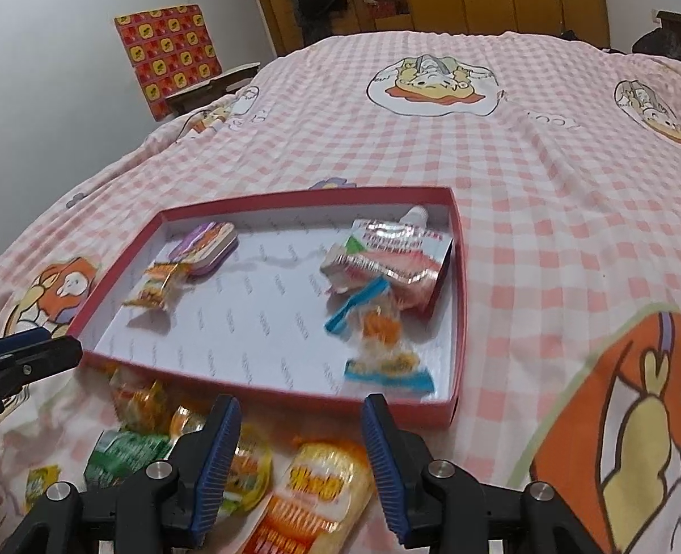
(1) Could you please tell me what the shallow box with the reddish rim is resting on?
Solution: A pink and white checked bedspread
(2) closest to cam between the point at [457, 130] and the point at [375, 427]? Answer in JSON.
Solution: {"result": "point at [375, 427]"}
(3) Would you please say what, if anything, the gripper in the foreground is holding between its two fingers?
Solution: Nothing, it isn't holding anything
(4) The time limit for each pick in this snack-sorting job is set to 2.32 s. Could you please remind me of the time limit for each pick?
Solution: 2.32 s
(5) how much farther is the pink checked bedspread at [501, 171] compared to the orange-yellow cracker packet at [297, 523]
[inches] Answer in JSON.
Solution: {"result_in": 8.5}
(6) At what distance from the camera does the point at [214, 124] appear, in inches? Answer in JSON.
Solution: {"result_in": 27.0}
(7) closer one? the point at [148, 47] / the point at [428, 183]
Answer in JSON.
Solution: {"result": "point at [428, 183]"}
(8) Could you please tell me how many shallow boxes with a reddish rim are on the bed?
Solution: There is one such box on the bed.
